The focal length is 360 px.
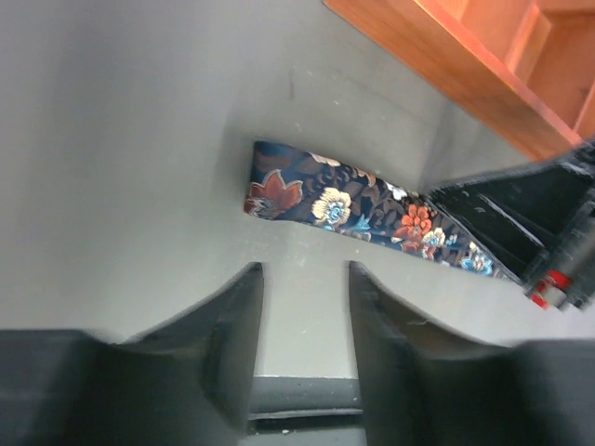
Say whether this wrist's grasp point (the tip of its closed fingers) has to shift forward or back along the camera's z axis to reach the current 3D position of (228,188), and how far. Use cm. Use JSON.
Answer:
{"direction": "forward", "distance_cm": 3.7}

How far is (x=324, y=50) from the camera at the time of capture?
0.192 metres

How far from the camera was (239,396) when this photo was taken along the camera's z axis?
3.58 inches

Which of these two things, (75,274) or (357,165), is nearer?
(75,274)

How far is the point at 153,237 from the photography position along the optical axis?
175 mm

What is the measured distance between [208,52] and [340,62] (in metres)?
0.072

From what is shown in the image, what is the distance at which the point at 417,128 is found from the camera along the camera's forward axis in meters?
0.233

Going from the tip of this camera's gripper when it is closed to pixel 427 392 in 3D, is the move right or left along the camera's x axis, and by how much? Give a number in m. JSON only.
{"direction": "right", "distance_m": 0.017}

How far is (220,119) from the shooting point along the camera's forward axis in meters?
0.176

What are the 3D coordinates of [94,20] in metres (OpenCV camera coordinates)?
(-0.084, -0.082, 0.144)

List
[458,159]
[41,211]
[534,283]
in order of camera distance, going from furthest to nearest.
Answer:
1. [458,159]
2. [534,283]
3. [41,211]

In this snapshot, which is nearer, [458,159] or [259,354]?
[259,354]

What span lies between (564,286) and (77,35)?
0.232 meters

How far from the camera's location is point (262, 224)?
19.9cm

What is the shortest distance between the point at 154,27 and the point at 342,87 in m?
0.099

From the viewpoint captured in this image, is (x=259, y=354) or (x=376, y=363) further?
(x=259, y=354)

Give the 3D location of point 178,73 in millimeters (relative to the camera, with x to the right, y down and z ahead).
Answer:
(-56, -68, 163)

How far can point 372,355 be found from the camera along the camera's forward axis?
0.085 m

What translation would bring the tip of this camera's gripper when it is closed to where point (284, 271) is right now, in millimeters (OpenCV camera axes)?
(-12, 9, 64)

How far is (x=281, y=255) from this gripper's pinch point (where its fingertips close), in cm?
6.2

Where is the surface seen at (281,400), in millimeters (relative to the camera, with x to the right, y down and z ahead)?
(-14, 118, 241)

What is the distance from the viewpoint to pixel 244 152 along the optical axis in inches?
7.30

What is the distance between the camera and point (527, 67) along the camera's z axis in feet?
0.860

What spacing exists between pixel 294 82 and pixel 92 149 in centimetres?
10.1

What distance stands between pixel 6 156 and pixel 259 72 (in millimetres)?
113

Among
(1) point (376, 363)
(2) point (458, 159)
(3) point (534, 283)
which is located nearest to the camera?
(1) point (376, 363)

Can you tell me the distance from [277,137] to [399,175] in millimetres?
88
